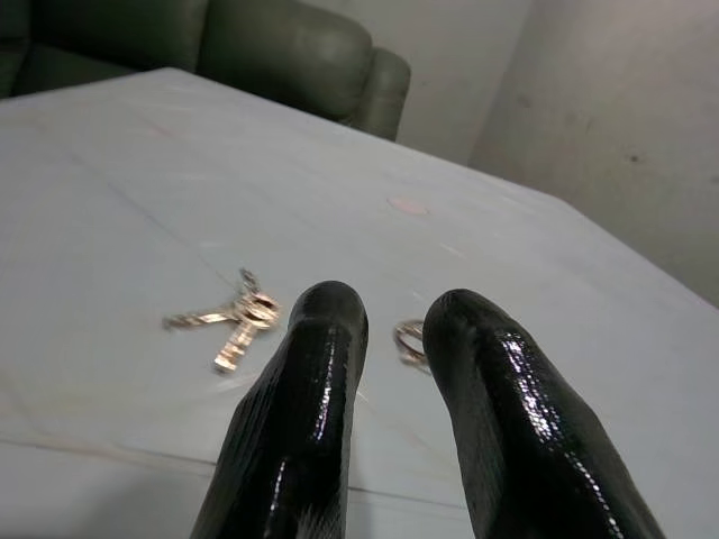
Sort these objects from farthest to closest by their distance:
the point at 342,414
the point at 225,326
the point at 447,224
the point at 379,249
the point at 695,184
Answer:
the point at 695,184, the point at 447,224, the point at 379,249, the point at 225,326, the point at 342,414

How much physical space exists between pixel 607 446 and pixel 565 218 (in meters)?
0.80

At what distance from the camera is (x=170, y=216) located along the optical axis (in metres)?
0.30

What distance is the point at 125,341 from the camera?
191mm

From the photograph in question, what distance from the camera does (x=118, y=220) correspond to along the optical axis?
0.913ft

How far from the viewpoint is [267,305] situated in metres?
0.25

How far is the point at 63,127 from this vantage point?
38.3 cm

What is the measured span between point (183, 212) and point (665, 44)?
3.345 feet

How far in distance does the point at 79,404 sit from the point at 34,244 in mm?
119

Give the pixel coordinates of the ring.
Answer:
(409, 340)

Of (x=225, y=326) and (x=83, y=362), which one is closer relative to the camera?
(x=83, y=362)

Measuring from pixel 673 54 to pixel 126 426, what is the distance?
110.6 centimetres

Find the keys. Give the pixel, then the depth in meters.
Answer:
[258,310], 0.241 meters

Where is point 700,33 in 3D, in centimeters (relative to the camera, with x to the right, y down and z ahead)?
(62.3, -44.3, 85.3)

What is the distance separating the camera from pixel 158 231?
0.926 ft

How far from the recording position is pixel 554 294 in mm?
411

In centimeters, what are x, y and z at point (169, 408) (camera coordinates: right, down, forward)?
(-7.5, 5.2, 16.8)

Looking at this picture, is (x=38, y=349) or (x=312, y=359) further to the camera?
(x=38, y=349)

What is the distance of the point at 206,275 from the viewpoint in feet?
0.83
